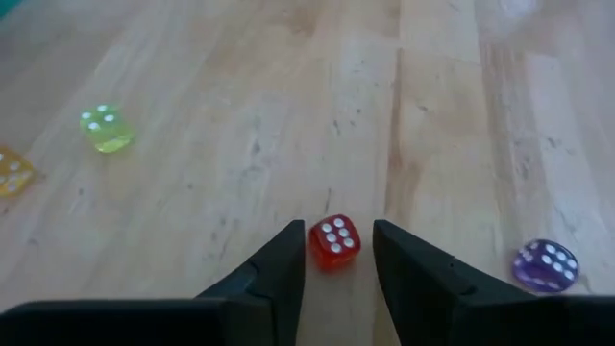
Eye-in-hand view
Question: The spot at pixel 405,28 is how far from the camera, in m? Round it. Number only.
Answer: 0.18

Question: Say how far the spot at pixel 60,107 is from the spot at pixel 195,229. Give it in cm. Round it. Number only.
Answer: 8

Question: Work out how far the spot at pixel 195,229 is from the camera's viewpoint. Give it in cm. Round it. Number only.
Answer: 11

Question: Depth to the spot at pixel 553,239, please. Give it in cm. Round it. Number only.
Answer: 12

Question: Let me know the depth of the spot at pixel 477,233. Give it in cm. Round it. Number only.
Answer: 12

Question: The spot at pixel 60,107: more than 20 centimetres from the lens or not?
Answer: No.

